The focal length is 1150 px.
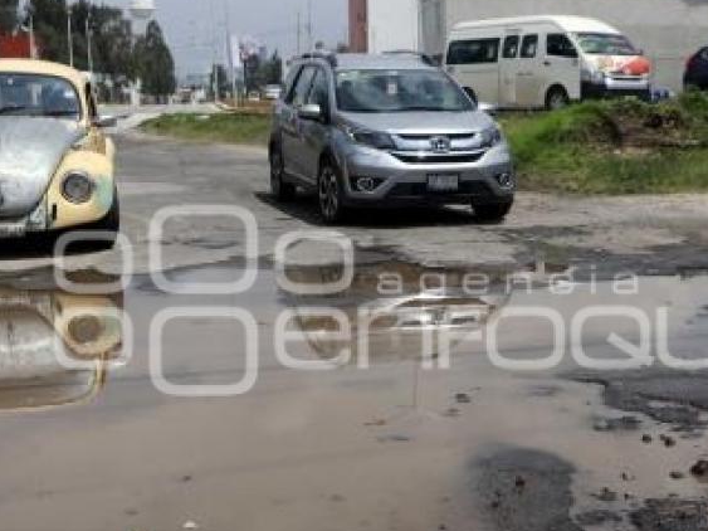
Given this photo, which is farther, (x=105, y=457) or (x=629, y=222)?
(x=629, y=222)

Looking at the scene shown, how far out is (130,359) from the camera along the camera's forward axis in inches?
261

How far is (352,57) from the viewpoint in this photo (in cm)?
1351

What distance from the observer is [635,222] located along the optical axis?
12.1 meters

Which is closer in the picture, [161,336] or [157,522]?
[157,522]

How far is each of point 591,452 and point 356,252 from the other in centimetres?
580

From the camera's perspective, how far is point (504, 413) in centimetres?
540

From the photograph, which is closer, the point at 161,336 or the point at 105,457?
the point at 105,457

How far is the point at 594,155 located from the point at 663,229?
5860mm

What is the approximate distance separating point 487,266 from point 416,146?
8.28 ft

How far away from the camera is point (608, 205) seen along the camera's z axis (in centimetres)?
1377

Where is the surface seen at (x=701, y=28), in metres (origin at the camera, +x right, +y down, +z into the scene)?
(15.35, -10.49, 50.33)

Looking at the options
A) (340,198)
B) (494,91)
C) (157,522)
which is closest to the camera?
(157,522)

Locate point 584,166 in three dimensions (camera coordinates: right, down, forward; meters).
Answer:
(3.38, -1.45, 16.77)

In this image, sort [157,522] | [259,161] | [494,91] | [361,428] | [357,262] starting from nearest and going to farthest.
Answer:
[157,522]
[361,428]
[357,262]
[259,161]
[494,91]

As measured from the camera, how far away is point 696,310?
763cm

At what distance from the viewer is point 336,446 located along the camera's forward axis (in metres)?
5.02

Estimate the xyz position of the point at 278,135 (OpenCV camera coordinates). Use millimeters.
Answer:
(-971, -1680, 14930)

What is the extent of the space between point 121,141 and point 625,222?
24.4 meters

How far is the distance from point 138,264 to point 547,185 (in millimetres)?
7633

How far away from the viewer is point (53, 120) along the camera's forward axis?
11.3 meters

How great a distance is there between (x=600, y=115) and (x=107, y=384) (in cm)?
1325

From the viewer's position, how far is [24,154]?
33.9ft
